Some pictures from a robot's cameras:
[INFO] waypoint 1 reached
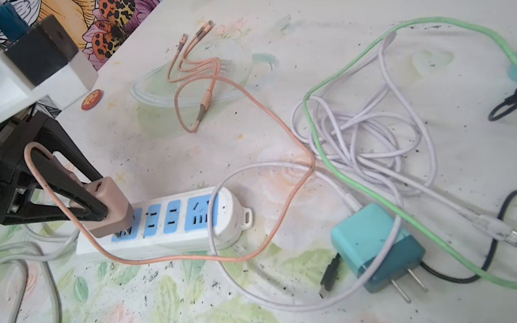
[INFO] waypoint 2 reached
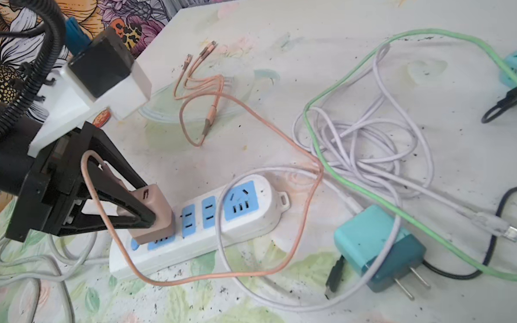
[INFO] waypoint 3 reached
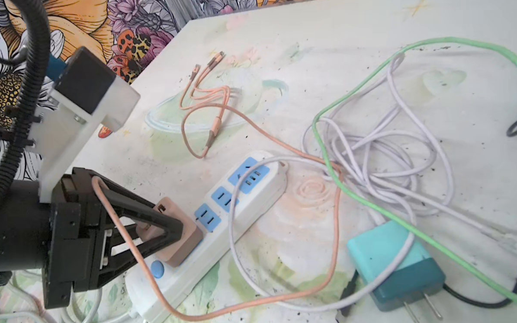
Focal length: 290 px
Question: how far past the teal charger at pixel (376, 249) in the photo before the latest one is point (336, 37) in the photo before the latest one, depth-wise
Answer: 0.212 metres.

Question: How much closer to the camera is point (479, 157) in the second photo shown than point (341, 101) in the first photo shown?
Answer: 0.067 metres.

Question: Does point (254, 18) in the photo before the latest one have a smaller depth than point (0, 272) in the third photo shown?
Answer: No.

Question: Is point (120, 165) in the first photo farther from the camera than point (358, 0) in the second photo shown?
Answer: No.

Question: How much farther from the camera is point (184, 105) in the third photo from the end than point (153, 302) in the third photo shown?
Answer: 0.184 metres.

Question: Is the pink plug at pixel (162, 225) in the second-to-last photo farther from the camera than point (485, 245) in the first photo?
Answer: Yes.

